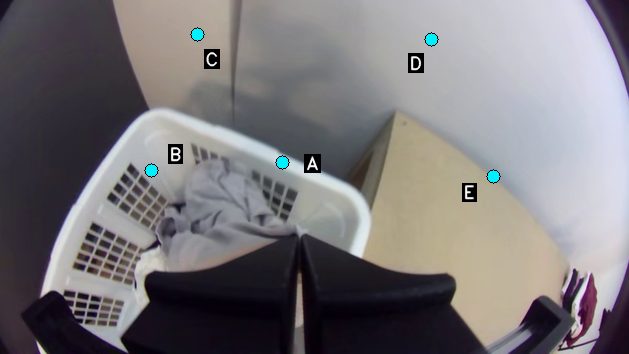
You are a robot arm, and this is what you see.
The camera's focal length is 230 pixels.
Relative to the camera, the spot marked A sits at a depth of 309 millimetres.
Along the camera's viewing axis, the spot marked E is 434 millimetres out.
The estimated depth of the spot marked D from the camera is 288 millimetres.
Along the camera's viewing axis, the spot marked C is 466 millimetres out.
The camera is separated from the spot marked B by 362 millimetres.
